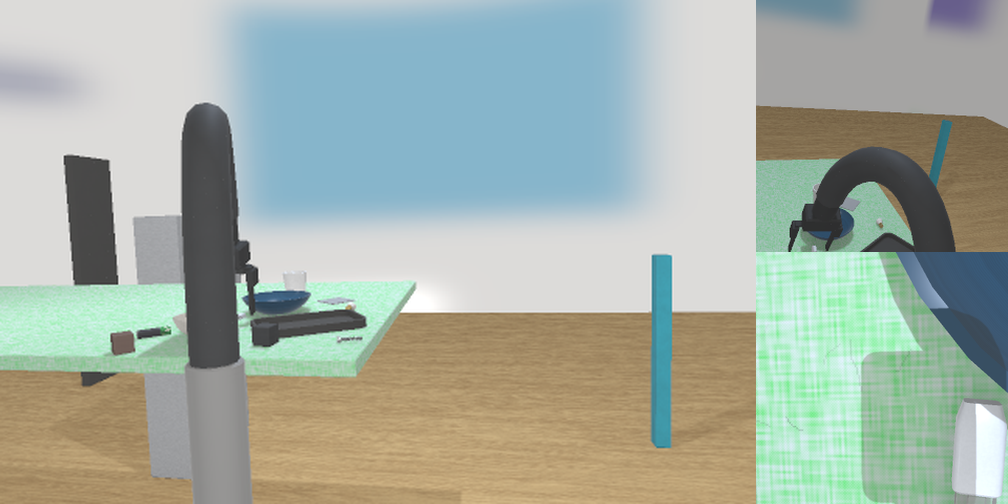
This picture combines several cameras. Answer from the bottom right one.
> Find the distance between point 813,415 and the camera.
11.2 centimetres
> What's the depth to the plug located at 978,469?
9.2 centimetres
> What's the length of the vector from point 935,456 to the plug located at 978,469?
1.7 centimetres
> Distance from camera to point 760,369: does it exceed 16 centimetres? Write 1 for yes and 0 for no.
0
